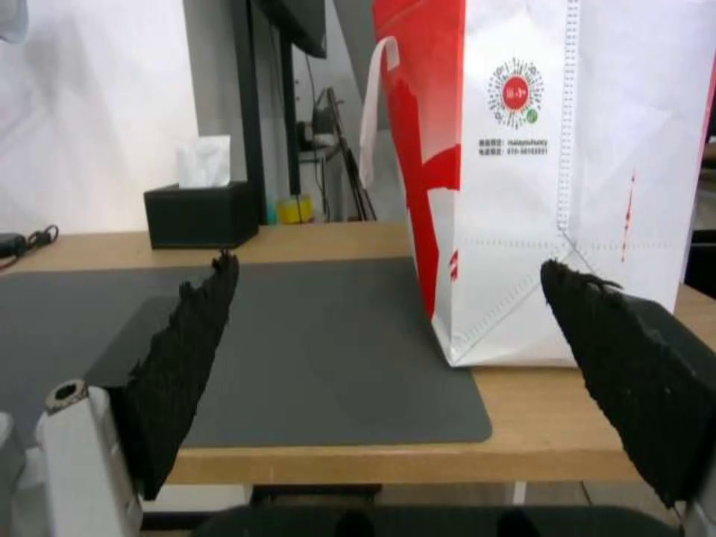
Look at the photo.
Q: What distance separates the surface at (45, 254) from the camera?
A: That's 79.8 cm.
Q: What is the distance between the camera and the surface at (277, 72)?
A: 134.6 cm from the camera.
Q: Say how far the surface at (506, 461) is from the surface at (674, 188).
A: About 23.3 cm, straight-line.
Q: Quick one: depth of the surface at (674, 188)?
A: Looks like 31.4 cm.
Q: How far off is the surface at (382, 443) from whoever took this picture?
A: The camera is 30.6 cm from the surface at (382, 443).
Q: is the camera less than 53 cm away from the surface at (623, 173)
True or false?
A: True.
